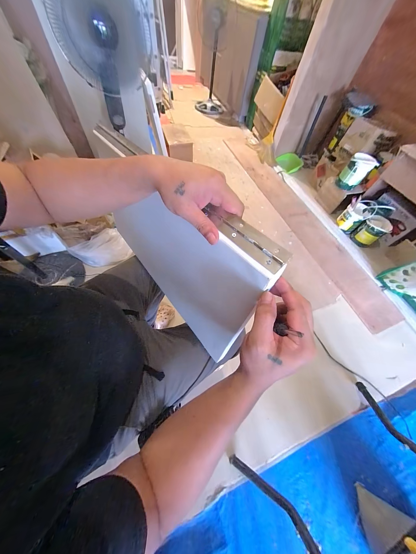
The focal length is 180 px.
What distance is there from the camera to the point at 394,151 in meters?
1.452

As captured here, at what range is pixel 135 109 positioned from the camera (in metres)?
1.155

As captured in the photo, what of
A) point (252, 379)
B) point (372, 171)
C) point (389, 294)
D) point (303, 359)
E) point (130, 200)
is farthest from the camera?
point (372, 171)

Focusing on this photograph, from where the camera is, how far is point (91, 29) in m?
0.950

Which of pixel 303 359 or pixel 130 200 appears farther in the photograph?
pixel 130 200

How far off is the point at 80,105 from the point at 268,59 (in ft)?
6.285

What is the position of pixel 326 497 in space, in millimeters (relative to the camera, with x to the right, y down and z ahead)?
(505, 942, 767)

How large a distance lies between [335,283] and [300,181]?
1218mm

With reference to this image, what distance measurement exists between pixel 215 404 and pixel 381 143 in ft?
7.180

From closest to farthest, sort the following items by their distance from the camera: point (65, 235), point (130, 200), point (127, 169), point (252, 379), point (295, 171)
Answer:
point (252, 379)
point (127, 169)
point (130, 200)
point (65, 235)
point (295, 171)

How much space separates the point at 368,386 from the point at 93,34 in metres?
2.439

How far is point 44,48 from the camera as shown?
0.932 metres

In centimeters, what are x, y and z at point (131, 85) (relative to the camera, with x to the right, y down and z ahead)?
(-43.6, -108.9, 102.2)

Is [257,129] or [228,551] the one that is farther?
[257,129]

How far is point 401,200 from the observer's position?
1.402m

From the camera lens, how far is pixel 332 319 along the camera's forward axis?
1458 mm

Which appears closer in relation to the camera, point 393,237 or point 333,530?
point 333,530

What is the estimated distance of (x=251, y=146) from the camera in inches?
82.21

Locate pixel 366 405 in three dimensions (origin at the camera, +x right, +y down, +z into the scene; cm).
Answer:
(83.2, 67.5, 94.1)

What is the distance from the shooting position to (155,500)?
22.9 cm

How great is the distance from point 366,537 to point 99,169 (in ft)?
4.858

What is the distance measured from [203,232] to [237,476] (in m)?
1.030

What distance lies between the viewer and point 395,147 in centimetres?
144.0
